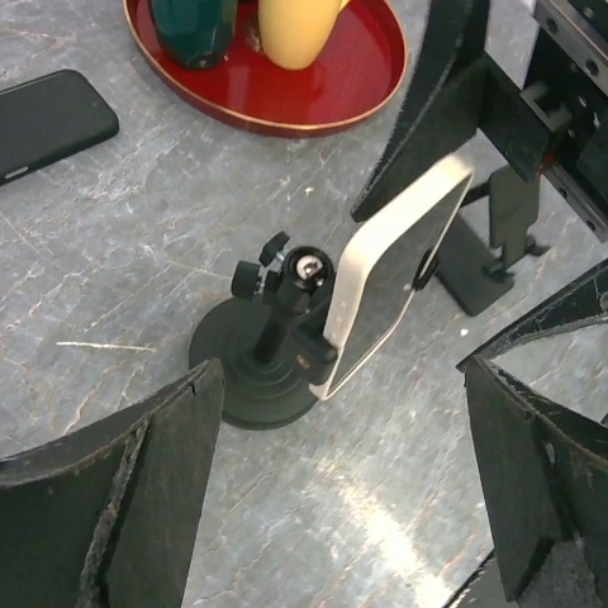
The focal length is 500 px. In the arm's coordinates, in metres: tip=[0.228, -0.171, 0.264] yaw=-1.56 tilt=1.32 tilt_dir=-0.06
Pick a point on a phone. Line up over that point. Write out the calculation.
Phone: at (9, 133)
Spot straight below the gripper: (258, 467)
Error right in the image ≈ -0.226 m
Error up in the image ≈ 0.255 m
Image right, in the arm's axes = (cos(yaw), sin(yaw)) = (cos(-1.56), sin(-1.56)) = (0.011, -1.000)
Image up, in the arm's axes = (-sin(yaw), cos(yaw)) = (1.000, 0.011)
Move = error right × image right + error up × image up = -0.226 × (0.011, -1.000) + 0.255 × (1.000, 0.011) = (0.253, 0.229) m
Goal = tip + move = (0.228, -0.171) + (0.253, 0.229) = (0.481, 0.058) m
Length of the move = √(0.253² + 0.229²) = 0.341 m
Lined up before moving (within 0.02 m)? 0.341 ≥ 0.02, so no
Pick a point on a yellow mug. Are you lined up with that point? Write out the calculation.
Yellow mug: at (297, 28)
Spot straight below the gripper: (258, 467)
Error right in the image ≈ 0.000 m
Error up in the image ≈ 0.402 m
Image right, in the arm's axes = (cos(yaw), sin(yaw)) = (cos(-1.56), sin(-1.56)) = (0.011, -1.000)
Image up, in the arm's axes = (-sin(yaw), cos(yaw)) = (1.000, 0.011)
Move = error right × image right + error up × image up = 0.000 × (0.011, -1.000) + 0.402 × (1.000, 0.011) = (0.402, 0.004) m
Goal = tip + move = (0.228, -0.171) + (0.402, 0.004) = (0.630, -0.167) m
Length of the move = √(0.402² + 0.004²) = 0.402 m
Lined up (within 0.02 m)? 0.402 ≥ 0.02, so no
